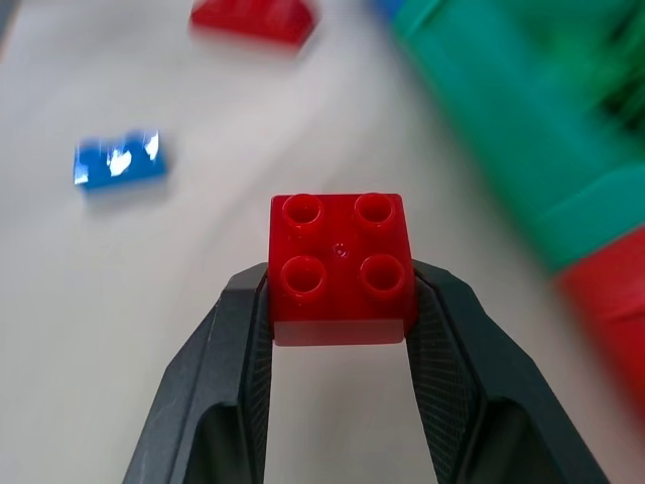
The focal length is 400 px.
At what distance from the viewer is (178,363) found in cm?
6.4

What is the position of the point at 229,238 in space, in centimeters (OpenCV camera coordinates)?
(-3.1, 0.0, 14.0)

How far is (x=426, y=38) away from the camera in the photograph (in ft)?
0.483

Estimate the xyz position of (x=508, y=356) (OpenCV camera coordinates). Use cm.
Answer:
(3.0, 1.8, 6.2)

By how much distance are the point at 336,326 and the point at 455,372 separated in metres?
0.027

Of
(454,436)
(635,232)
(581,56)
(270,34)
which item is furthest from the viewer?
(270,34)

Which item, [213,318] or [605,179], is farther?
[605,179]

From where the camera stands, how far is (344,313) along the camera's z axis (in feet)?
0.265

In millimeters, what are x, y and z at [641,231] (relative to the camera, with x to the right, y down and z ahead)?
(70, -2, 85)

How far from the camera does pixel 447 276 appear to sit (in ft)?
0.269

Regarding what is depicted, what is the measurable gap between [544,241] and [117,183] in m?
0.146

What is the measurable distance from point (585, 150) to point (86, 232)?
15.8 cm

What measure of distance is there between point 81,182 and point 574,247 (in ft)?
0.530

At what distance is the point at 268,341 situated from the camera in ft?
0.268

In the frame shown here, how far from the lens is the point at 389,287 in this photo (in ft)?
0.271

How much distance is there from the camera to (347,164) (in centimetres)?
15.8

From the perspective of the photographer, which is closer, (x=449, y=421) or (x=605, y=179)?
(x=449, y=421)

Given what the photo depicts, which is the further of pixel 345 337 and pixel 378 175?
pixel 378 175

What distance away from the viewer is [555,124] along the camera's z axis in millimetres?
105

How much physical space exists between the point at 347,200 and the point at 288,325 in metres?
0.031

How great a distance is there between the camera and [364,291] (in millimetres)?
82

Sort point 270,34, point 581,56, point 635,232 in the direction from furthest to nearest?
point 270,34
point 581,56
point 635,232

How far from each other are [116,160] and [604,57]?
182 millimetres
